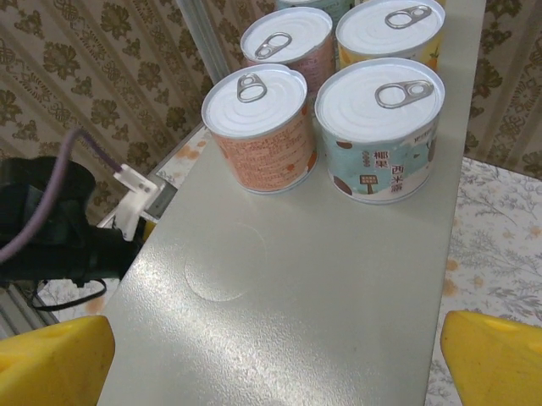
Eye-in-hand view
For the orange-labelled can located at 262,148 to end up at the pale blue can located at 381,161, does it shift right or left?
right
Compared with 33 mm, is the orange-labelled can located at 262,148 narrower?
no
